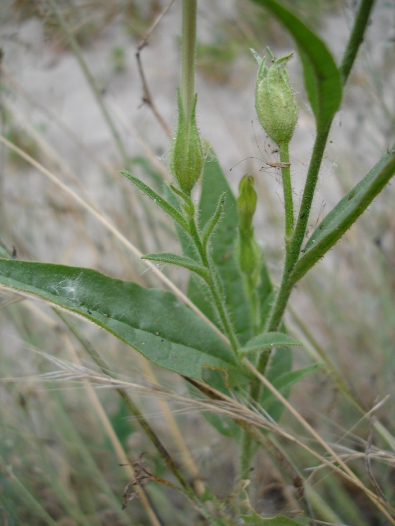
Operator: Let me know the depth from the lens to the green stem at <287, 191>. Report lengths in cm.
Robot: 13.0 cm
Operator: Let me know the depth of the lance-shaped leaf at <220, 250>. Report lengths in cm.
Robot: 16.9 cm
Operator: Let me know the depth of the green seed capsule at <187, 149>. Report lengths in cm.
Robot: 13.0 cm
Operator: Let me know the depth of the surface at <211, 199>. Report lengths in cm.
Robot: 16.7 cm
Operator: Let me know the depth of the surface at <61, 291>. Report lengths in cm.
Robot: 13.8 cm
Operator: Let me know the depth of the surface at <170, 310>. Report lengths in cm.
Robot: 14.9 cm
